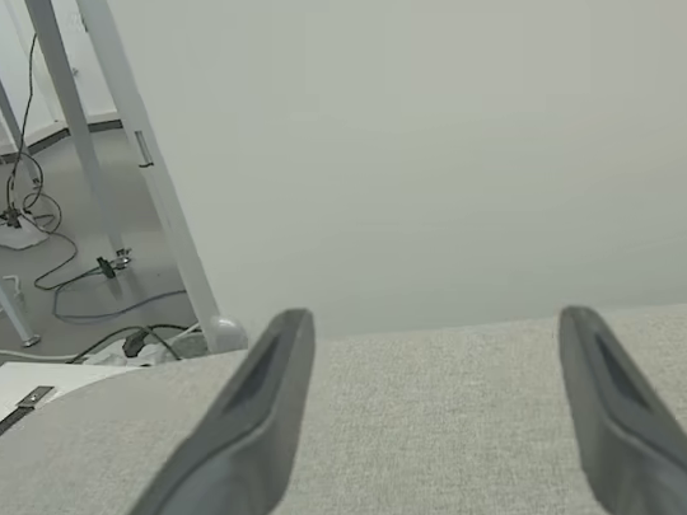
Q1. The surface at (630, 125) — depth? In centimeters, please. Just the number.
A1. 49.9

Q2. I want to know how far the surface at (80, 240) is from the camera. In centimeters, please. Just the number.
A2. 175.9

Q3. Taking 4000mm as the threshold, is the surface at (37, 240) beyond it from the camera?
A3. no

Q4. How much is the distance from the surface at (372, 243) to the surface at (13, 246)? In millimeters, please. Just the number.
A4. 1534

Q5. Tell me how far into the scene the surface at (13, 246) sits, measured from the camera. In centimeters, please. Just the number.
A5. 181.8

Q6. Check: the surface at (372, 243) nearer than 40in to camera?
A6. yes

